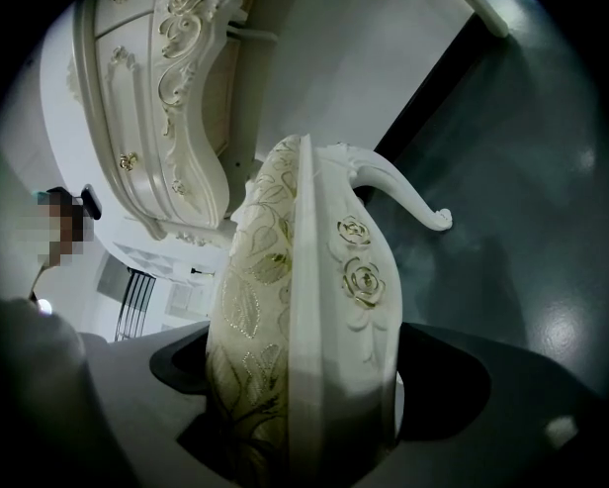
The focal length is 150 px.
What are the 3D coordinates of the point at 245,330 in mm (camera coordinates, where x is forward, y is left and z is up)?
(63, 29, -41)

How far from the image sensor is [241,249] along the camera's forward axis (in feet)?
0.267

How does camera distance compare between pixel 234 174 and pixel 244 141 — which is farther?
pixel 234 174

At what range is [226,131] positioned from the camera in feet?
1.188

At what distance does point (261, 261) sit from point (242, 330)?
0.036 meters

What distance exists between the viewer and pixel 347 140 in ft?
1.576

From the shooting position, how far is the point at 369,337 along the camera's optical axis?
0.068m

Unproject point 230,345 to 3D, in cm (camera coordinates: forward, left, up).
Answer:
(5.9, 3.6, -4.8)

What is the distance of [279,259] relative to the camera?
8.2cm

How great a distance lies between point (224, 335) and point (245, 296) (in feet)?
0.072

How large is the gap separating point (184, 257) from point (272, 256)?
49.42 inches

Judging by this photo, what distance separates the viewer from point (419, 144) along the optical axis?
0.395 meters

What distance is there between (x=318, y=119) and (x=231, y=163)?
33.5cm

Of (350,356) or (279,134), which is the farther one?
(279,134)

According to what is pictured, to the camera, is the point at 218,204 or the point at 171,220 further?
the point at 171,220

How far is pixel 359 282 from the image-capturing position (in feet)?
0.266

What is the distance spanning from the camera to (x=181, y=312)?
2379 millimetres
